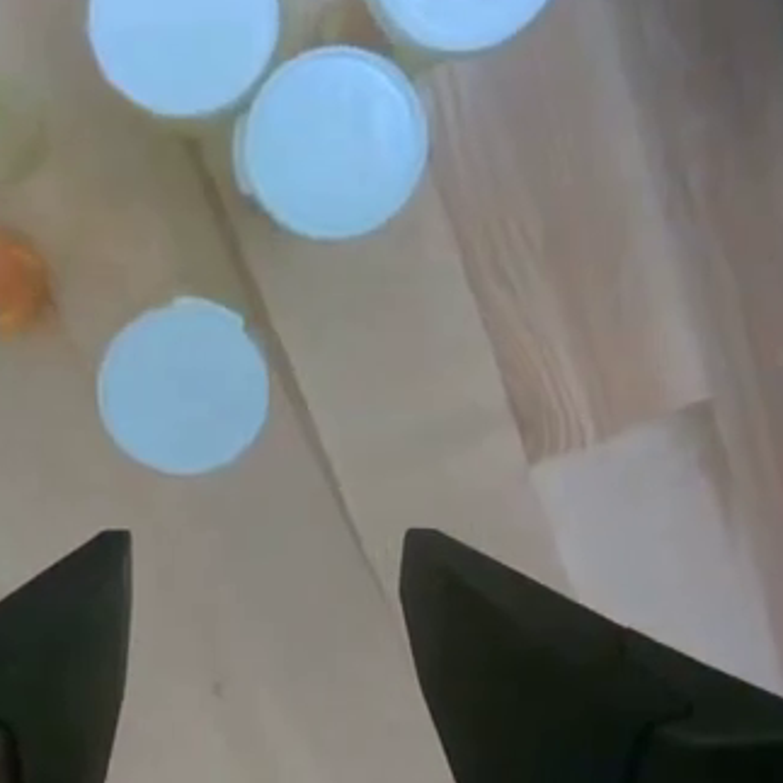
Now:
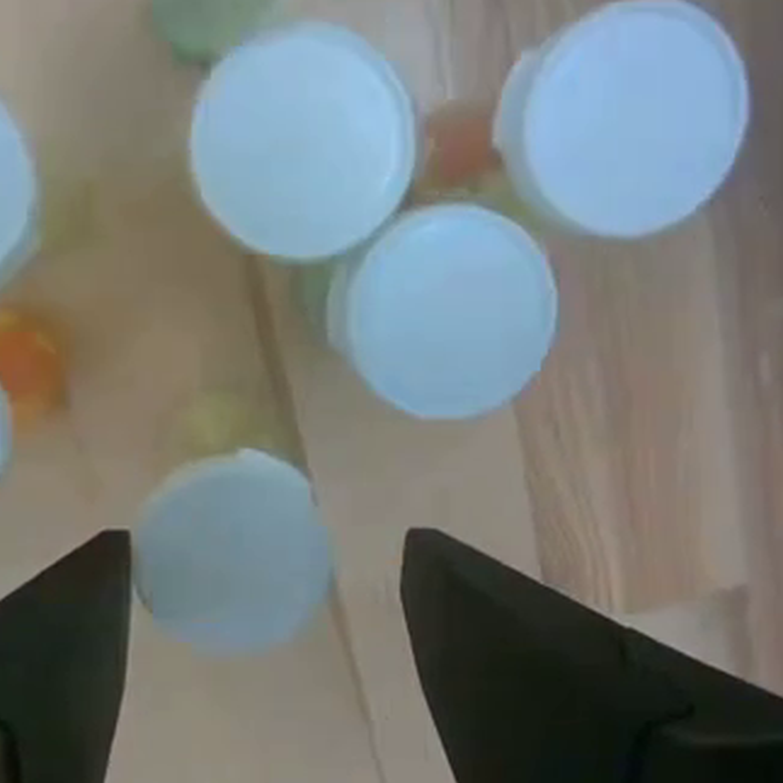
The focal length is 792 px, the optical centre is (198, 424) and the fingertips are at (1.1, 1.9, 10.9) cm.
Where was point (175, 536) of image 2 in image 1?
[134, 376]
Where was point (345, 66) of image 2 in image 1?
out of view
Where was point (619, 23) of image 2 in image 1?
out of view
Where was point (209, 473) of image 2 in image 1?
[152, 322]
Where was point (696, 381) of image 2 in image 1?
[629, 208]
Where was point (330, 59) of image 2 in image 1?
out of view
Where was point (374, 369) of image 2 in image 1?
[274, 202]
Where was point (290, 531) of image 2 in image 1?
[231, 359]
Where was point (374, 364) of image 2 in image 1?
[272, 197]
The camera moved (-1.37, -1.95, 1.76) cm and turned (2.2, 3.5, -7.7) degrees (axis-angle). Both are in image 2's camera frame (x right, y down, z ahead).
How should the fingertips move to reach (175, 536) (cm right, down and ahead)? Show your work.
In image 1: (134, 376)
Lens distortion: small
Without the rotation = (134, 376) rotated by (-2.2, -3.5, 7.7) degrees = (90, 395)
Shift in y = 395 − 536 = -141 px
Pixels from centre = 395 − 424 = -29 px
Depth = (focal length × move down − pixels from centre × move ahead) / shift = (792 × (-1.95) − (-29) × 1.76) / (-141) = (-1544.4 − (-51.04)) / (-141) = -1493.36 / (-141) = 10.6 cm
Right of the camera = (x − centre x) × depth / focal length = (175 − 198) × 10.6 / 792 = -0.3 cm
Down from the camera = (y − centre y) × depth / focal length = (536 − 424) × 10.6 / 792 = 1.5 cm
From the fingertips = (right, down, depth) − fingertips = (-0.3, 1.5, 10.6) − (1.1, 1.9, 10.9) = (-1.4, -0.4, -0.3) cm
Would closing now pinch that exact spot? yes
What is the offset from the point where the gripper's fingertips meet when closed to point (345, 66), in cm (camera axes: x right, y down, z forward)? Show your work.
In image 1: out of view, so can't triangulate
Depth ≈ 9.0 cm
Right of the camera = (x − centre x) × depth / focal length = (345 − 198) × 9.0 / 792 = 1.7 cm
Down from the camera = (y − centre y) × depth / focal length = (66 − 424) × 9.0 / 792 = -4.1 cm
From the fingertips = (right, down, depth) − fingertips = (1.7, -4.1, 9.0) − (1.1, 1.9, 10.9) = (0.6, -6.0, -1.9) cm
Would closing now pinch that exact spot? no
